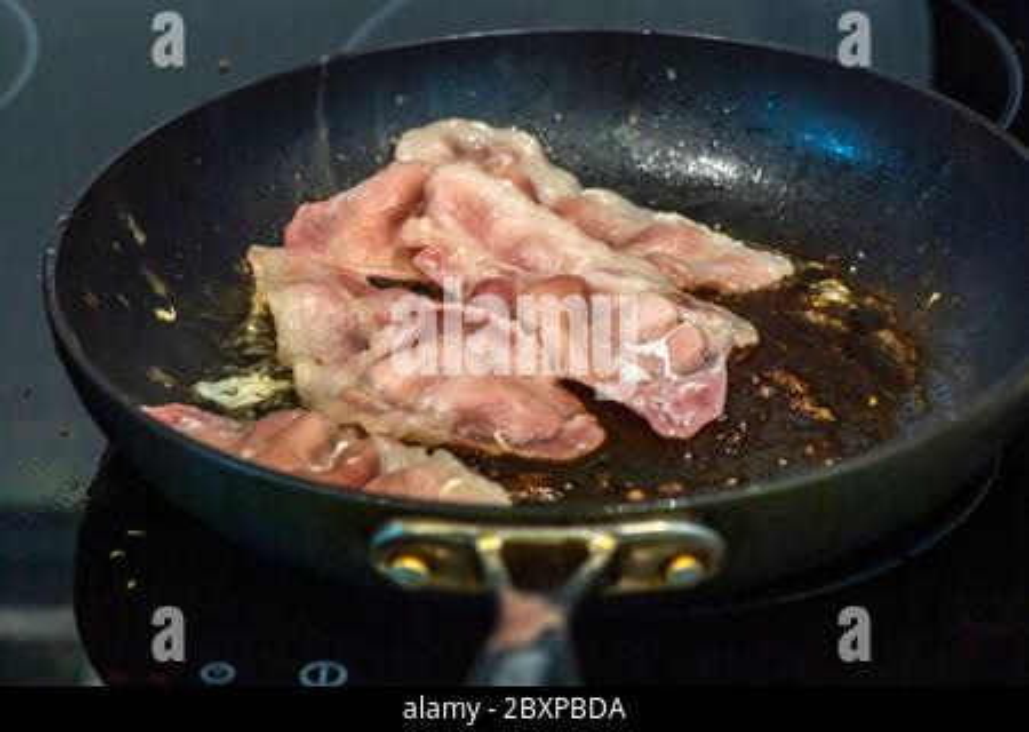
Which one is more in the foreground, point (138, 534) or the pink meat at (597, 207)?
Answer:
Point (138, 534).
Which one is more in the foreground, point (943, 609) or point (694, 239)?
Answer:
Point (943, 609).
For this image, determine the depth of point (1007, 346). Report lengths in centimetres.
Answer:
Approximately 52.9 centimeters.
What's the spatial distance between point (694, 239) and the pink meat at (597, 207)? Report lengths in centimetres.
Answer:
Approximately 3.1 centimeters.
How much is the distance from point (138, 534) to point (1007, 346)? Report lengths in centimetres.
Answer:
Approximately 22.1 centimeters.
